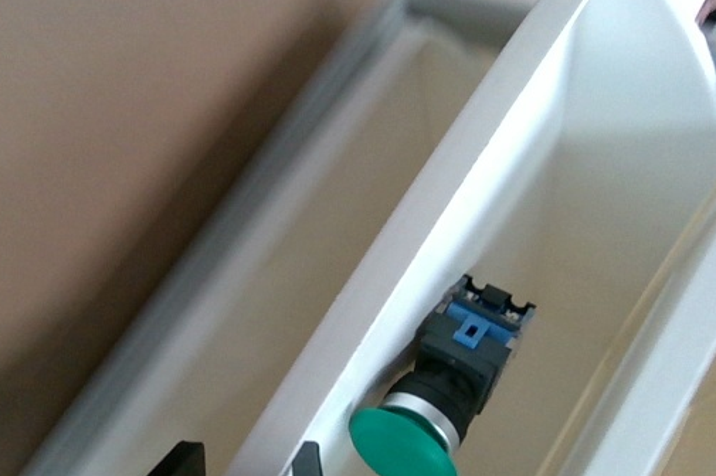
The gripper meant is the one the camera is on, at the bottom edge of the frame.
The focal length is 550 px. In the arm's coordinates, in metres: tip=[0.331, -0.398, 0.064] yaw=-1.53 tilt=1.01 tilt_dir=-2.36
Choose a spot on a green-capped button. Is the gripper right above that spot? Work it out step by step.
Green-capped button: pixel (444, 398)
Where the gripper would land: (99, 341)
Gap right in the picture ≈ 0.057 m
Gap up in the picture ≈ 0.006 m (measured in the arm's xy plane; from this camera angle, the point appears below the landing spot)
Picture right, in the arm's axes = (cos(yaw), sin(yaw)) = (cos(-1.53), sin(-1.53)) = (0.041, -0.999)
Picture up, in the arm's axes = (-sin(yaw), cos(yaw)) = (0.999, 0.041)
Move = gap right * picture right + gap up * picture up = 0.057 * (0.041, -0.999) + 0.006 * (0.999, 0.041) = (0.008, -0.057) m
Target = tip + move = (0.331, -0.398) + (0.008, -0.057) = (0.339, -0.455) m
Distance to move = sqrt(0.008^2 + (-0.057)^2) = 0.058 m
Lined up (within 0.02 m)? 0.058 >= 0.02, so no
